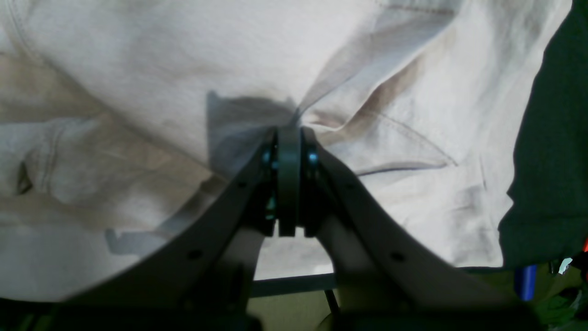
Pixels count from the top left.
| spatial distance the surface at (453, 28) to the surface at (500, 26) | 3 centimeters. |
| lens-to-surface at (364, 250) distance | 6 centimeters. |
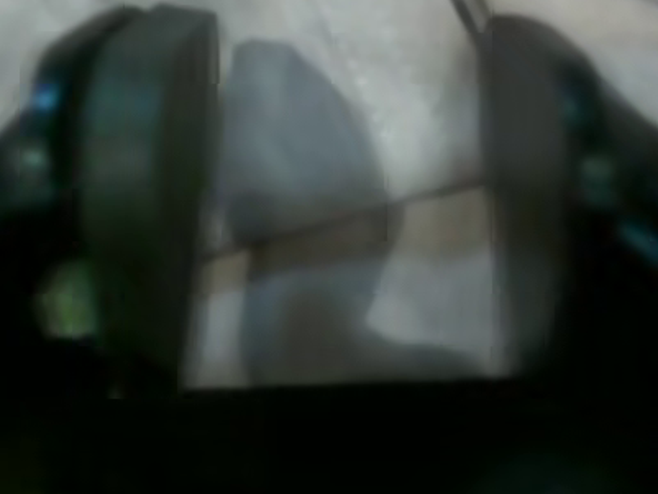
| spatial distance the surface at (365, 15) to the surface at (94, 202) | 4 centimeters. |
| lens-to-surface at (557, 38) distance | 10 centimeters. |
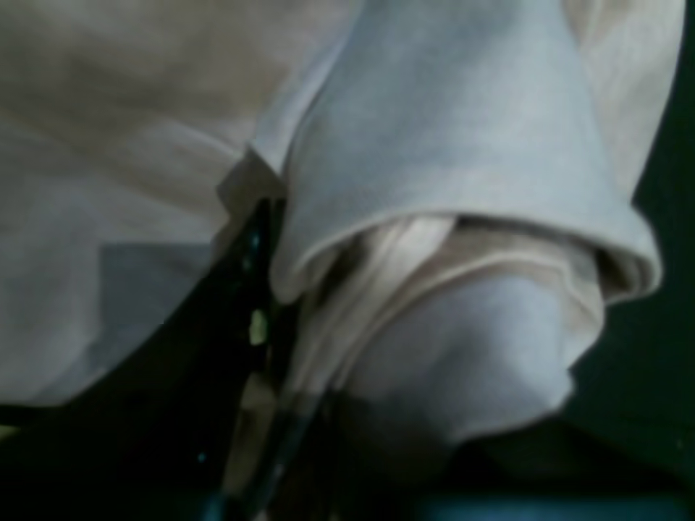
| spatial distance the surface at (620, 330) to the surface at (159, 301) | 20 centimeters. |
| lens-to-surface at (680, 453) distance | 22 centimeters. |
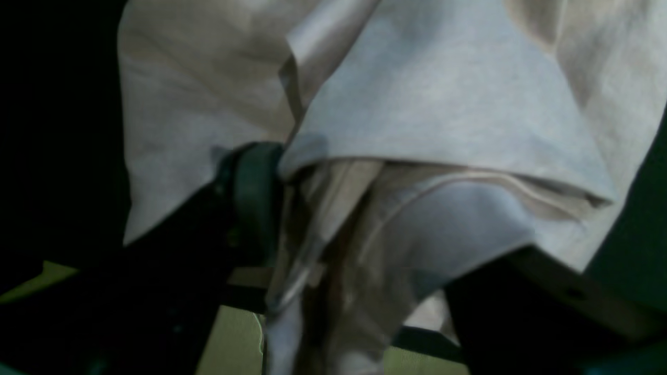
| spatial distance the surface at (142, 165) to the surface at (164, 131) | 2 centimeters. |
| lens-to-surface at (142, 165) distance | 14 centimeters. |
